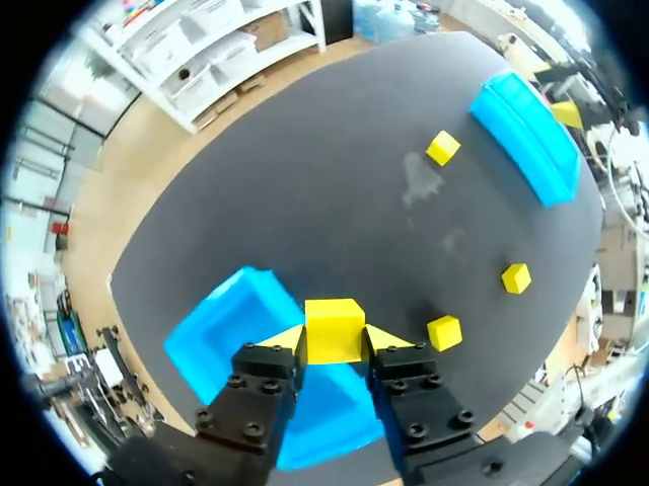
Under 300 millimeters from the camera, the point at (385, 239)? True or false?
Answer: True.
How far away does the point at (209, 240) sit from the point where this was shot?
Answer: About 252 millimeters.
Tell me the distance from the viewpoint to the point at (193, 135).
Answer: About 1064 millimeters.
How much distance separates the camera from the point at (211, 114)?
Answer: About 1028 millimeters.
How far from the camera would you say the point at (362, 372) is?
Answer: About 230 millimeters.
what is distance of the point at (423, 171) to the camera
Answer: About 250 millimeters.
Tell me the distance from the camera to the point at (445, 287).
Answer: About 236 millimeters.
